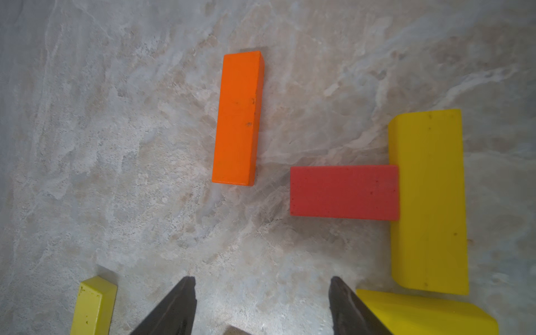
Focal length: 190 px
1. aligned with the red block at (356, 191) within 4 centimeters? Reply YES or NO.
NO
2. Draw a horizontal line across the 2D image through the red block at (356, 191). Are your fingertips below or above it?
below
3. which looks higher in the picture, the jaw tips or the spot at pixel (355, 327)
the jaw tips
